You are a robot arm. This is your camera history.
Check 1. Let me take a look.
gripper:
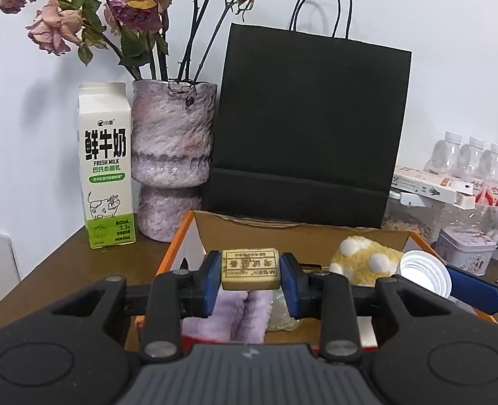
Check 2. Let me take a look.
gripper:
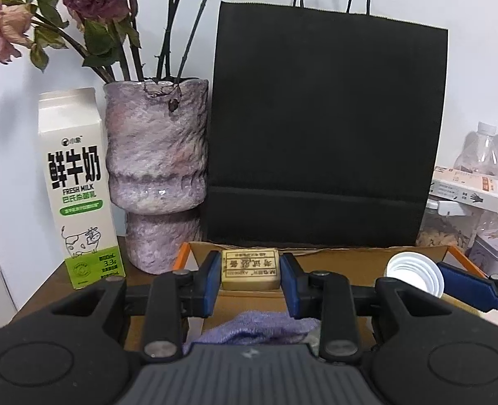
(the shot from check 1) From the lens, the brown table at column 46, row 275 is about 335 millimetres away.
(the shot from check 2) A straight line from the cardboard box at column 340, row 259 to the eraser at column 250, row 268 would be 219 millimetres long.
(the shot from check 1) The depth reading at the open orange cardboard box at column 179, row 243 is 337 millimetres.
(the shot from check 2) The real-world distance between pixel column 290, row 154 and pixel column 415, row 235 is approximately 185 millimetres.
